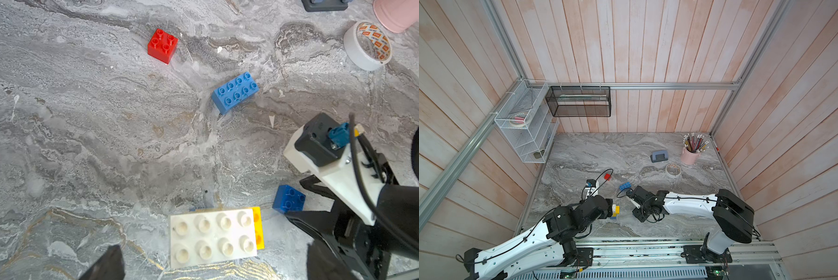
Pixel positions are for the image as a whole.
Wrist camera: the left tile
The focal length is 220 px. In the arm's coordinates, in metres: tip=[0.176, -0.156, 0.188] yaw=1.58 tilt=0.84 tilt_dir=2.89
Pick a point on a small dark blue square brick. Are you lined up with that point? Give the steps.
Small dark blue square brick: at (289, 198)
Spot straight below the gripper: (190, 234)
Gap right in the picture ~ 0.141 m
Gap up in the picture ~ 0.028 m
Picture right, in the arm's axes = (cos(yaw), sin(yaw)) = (cos(1.58), sin(1.58)) = (-0.009, 1.000)
Picture up, in the arm's axes = (-sin(yaw), cos(yaw)) = (-1.000, -0.009)
Move = gap right * picture right + gap up * picture up = 0.141 * (-0.009, 1.000) + 0.028 * (-1.000, -0.009) = (-0.029, 0.141) m
New position = tip + move = (0.176, -0.156) + (-0.029, 0.141) = (0.147, -0.015) m
Distance to move = sqrt((-0.029)**2 + 0.141**2) = 0.144 m
Lined up (within 0.02 m)? 0.144 >= 0.02, so no
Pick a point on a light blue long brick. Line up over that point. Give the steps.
Light blue long brick: at (235, 92)
Spot straight below the gripper: (190, 234)
Gap right in the picture ~ 0.071 m
Gap up in the picture ~ 0.160 m
Picture right, in the arm's axes = (cos(yaw), sin(yaw)) = (cos(1.58), sin(1.58)) = (-0.009, 1.000)
Picture up, in the arm's axes = (-sin(yaw), cos(yaw)) = (-1.000, -0.009)
Move = gap right * picture right + gap up * picture up = 0.071 * (-0.009, 1.000) + 0.160 * (-1.000, -0.009) = (-0.161, 0.070) m
New position = tip + move = (0.176, -0.156) + (-0.161, 0.070) = (0.015, -0.086) m
Distance to move = sqrt((-0.161)**2 + 0.070**2) = 0.176 m
Lined up already (within 0.02 m)? 0.176 >= 0.02, so no
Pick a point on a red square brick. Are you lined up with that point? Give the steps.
Red square brick: at (161, 45)
Spot straight below the gripper: (190, 234)
Gap right in the picture ~ -0.032 m
Gap up in the picture ~ 0.211 m
Picture right, in the arm's axes = (cos(yaw), sin(yaw)) = (cos(1.58), sin(1.58)) = (-0.009, 1.000)
Picture up, in the arm's axes = (-sin(yaw), cos(yaw)) = (-1.000, -0.009)
Move = gap right * picture right + gap up * picture up = -0.032 * (-0.009, 1.000) + 0.211 * (-1.000, -0.009) = (-0.211, -0.034) m
New position = tip + move = (0.176, -0.156) + (-0.211, -0.034) = (-0.035, -0.190) m
Distance to move = sqrt((-0.211)**2 + (-0.034)**2) = 0.214 m
Lined up (within 0.02 m)? 0.214 >= 0.02, so no
